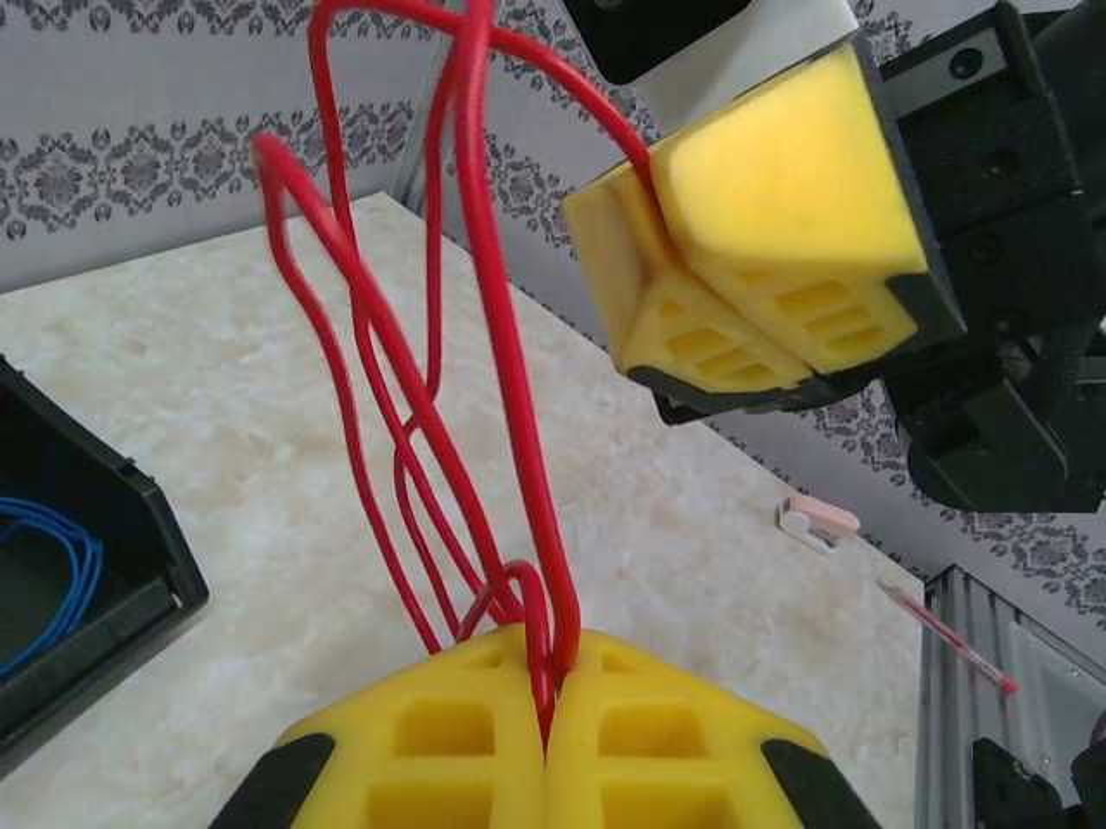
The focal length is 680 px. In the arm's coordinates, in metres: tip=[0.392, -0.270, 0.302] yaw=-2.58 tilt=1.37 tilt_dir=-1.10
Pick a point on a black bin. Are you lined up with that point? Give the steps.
Black bin: pixel (165, 579)
Going straight down, the gripper lands: below the picture
Offset right in the picture ≈ -0.097 m
Offset up in the picture ≈ 0.152 m
Picture right, in the arm's axes = (cos(yaw), sin(yaw)) = (cos(-2.58), sin(-2.58)) = (-0.846, -0.533)
Picture up, in the arm's axes = (-sin(yaw), cos(yaw)) = (0.533, -0.846)
Move = offset right × picture right + offset up × picture up = -0.097 × (-0.846, -0.533) + 0.152 × (0.533, -0.846) = (0.163, -0.077) m
New position = tip + move = (0.392, -0.270) + (0.163, -0.077) = (0.555, -0.347) m
Length of the move = √(0.163² + (-0.077)²) = 0.180 m
Lined up (within 0.02 m)? 0.180 ≥ 0.02, so no
